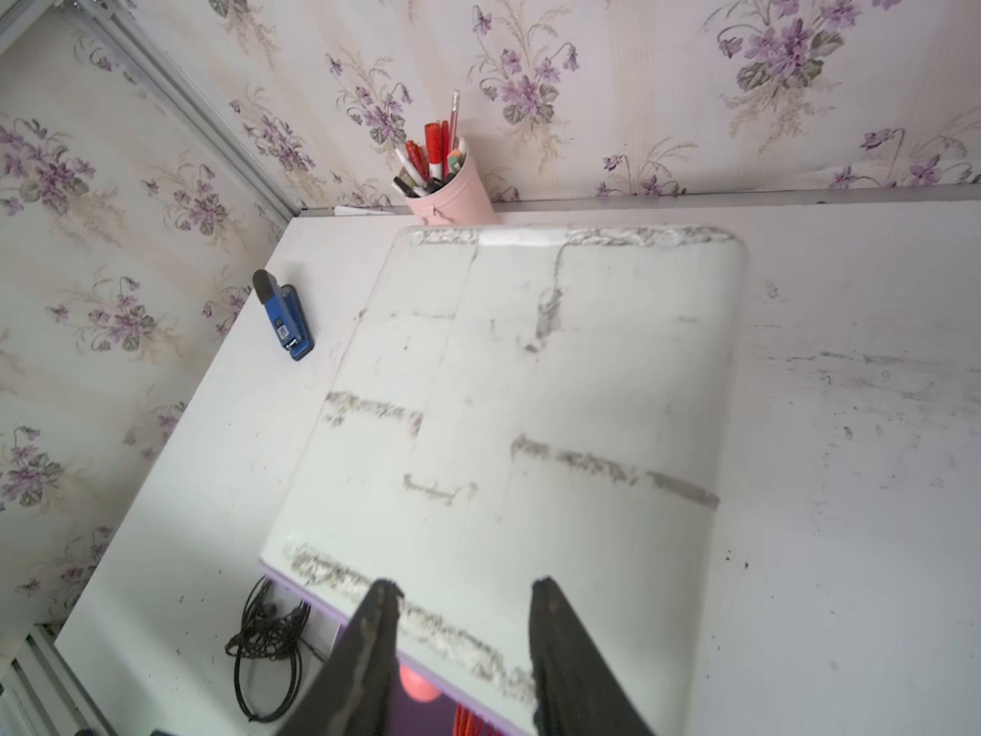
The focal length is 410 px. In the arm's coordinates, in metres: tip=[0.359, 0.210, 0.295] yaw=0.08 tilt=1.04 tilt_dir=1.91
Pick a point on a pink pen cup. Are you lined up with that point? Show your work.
Pink pen cup: at (457, 205)
Spot straight below the gripper: (528, 609)
Offset right in the image ≈ -0.087 m
Offset up in the image ≈ 0.380 m
Image right, in the arm's axes = (cos(yaw), sin(yaw)) = (cos(0.08), sin(0.08)) = (0.997, 0.080)
Image up, in the arm's axes = (-sin(yaw), cos(yaw)) = (-0.080, 0.997)
Move = offset right · image right + offset up · image up = -0.087 · (0.997, 0.080) + 0.380 · (-0.080, 0.997) = (-0.117, 0.372) m
Target = tip + move = (0.359, 0.210) + (-0.117, 0.372) = (0.242, 0.582) m
Distance to move = √((-0.117)² + 0.372²) = 0.390 m
Lined up (within 0.02 m)? 0.390 ≥ 0.02, so no
